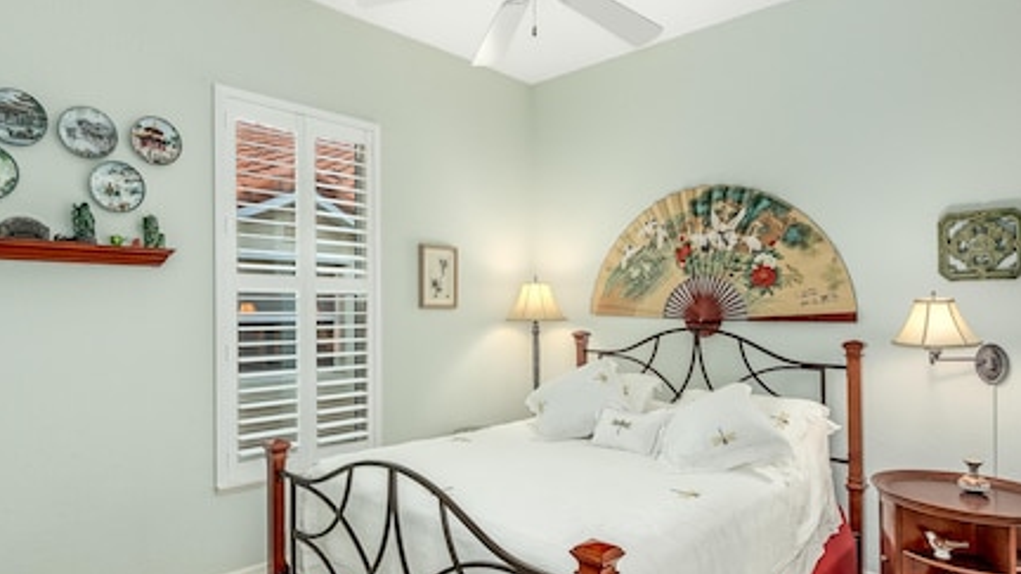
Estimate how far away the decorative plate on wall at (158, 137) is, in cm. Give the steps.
Opposite edges: (129, 140), (182, 140)
Real size ≈ 24.3 cm
Apparent size = 182 - 129 = 53 px
Focal length ≈ 670 px
Distance = focal length * real size / apparent size = 670 * 24.3 / 53 = 307.2 cm
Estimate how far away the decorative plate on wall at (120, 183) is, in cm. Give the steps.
Opposite edges: (87, 186), (146, 186)
Real size ≈ 26.0 cm
Apparent size = 146 - 87 = 59 px
Distance = focal length * real size / apparent size = 670 * 26.0 / 59 = 295.3 cm
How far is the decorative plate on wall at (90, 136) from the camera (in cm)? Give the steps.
Opposite edges: (56, 132), (118, 132)
Real size ≈ 26.6 cm
Apparent size = 118 - 56 = 62 px
Distance = focal length * real size / apparent size = 670 * 26.6 / 62 = 287.5 cm
